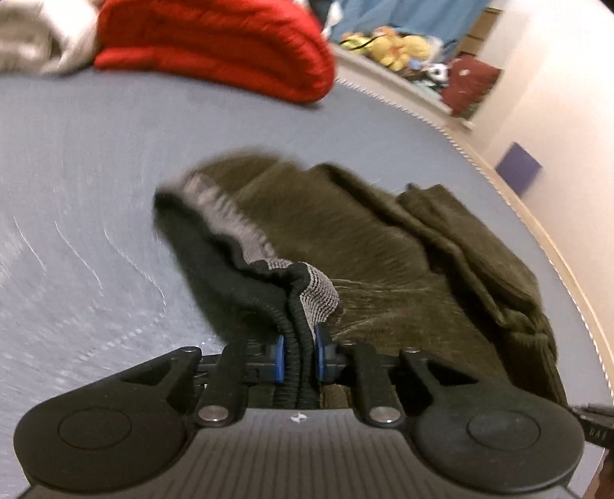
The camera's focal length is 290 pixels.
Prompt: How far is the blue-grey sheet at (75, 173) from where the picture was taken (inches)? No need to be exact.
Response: 10 inches from the camera.

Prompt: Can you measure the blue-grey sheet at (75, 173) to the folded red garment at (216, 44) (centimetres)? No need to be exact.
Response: Looks like 43 centimetres.

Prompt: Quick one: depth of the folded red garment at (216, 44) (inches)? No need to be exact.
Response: Maybe 19 inches.

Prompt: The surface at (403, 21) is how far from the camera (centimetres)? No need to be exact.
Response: Close to 138 centimetres.

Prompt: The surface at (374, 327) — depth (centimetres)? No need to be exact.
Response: 23 centimetres from the camera.

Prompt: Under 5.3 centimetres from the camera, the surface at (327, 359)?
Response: No.

